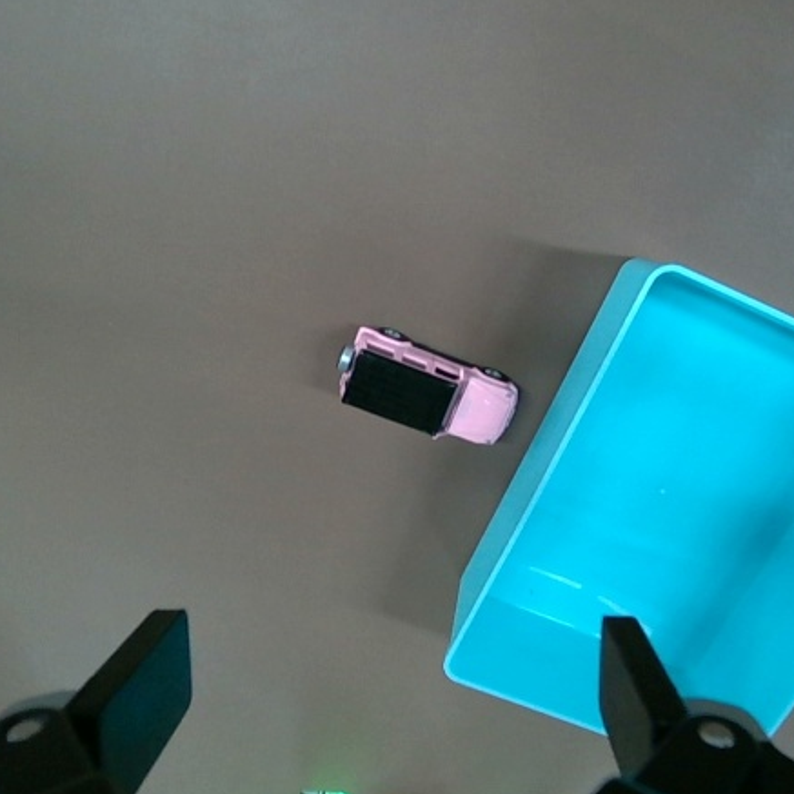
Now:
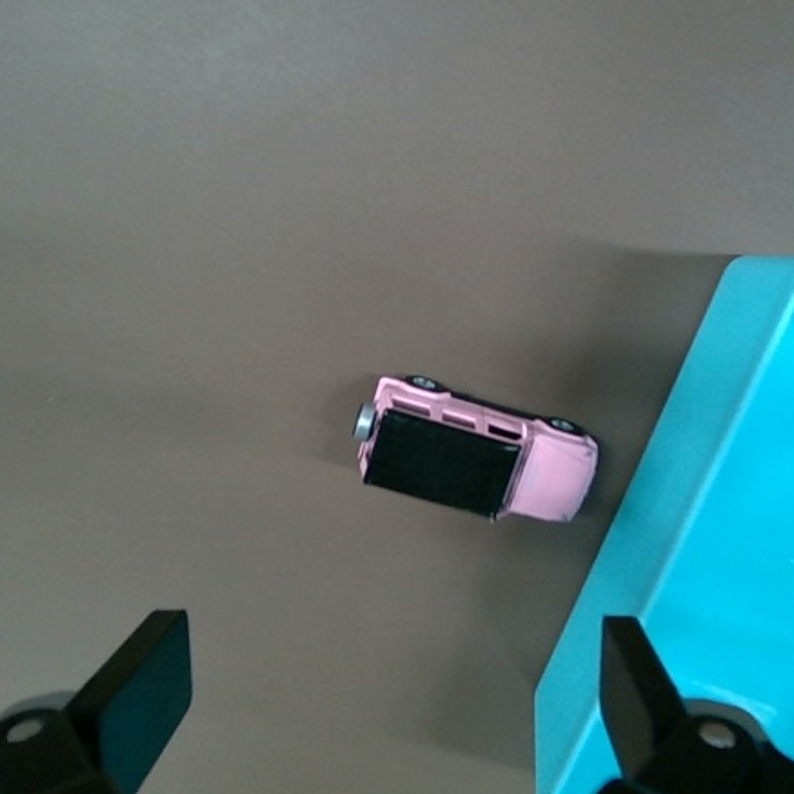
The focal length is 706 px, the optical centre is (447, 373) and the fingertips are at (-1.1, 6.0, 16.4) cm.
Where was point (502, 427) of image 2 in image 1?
[445, 370]
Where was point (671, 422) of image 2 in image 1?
[571, 377]
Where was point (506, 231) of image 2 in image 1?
[460, 225]
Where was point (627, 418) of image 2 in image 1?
[542, 372]
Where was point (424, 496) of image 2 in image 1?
[385, 416]
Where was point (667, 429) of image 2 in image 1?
[568, 382]
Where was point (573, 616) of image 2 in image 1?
[493, 520]
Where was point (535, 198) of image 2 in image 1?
[484, 203]
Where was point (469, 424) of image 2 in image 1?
[421, 366]
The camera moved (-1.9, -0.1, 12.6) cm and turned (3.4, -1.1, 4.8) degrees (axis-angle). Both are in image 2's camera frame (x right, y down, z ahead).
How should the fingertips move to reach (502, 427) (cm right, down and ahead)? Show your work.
In image 1: (445, 370)
Lens distortion: small
With the camera's turn undone = (445, 370) rotated by (-3.4, 1.1, -4.8) degrees = (460, 411)
Parallax in x = 460 - 502 = -42 px
Pixels from centre = 460 - 447 = 13 px
Depth = (focal length * move right - pixels from centre * move ahead) / parallax = (706 * (-1.9) - 13 * 12.6) / (-42) = (-1341.4 - 163.8) / (-42) = -1505.2 / (-42) = 35.8 cm
Right of the camera = (x - centre x) * depth / focal length = (502 - 447) * 35.8 / 706 = 2.8 cm
Down from the camera = (y - centre y) * depth / focal length = (427 - 373) * 35.8 / 706 = 2.7 cm
Offset = (right, down, depth) - fingertips = (2.8, 2.7, 35.8) - (-1.1, 6.0, 16.4) = (3.9, -3.3, 19.4) cm
If I closed now, would that point be between the fingertips? no
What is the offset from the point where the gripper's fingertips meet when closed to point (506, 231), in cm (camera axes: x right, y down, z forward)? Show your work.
In image 1: (460, 225)
Lens distortion: small
With the camera's turn undone = (460, 225) rotated by (-3.4, 1.1, -4.8) degrees = (463, 267)
Parallax in x = 463 - 506 = -43 px
Pixels from centre = 463 - 447 = 16 px
Depth = (focal length * move right - pixels from centre * move ahead) / parallax = (706 * (-1.9) - 16 * 12.6) / (-43) = (-1341.4 - 201.6) / (-43) = -1543 / (-43) = 35.9 cm
Right of the camera = (x - centre x) * depth / focal length = (506 - 447) * 35.9 / 706 = 3.0 cm
Down from the camera = (y - centre y) * depth / focal length = (231 - 373) * 35.9 / 706 = -7.2 cm
Offset = (right, down, depth) - fingertips = (3.0, -7.2, 35.9) - (-1.1, 6.0, 16.4) = (4.1, -13.2, 19.5) cm
If I closed now, would that point be between the fingertips? no
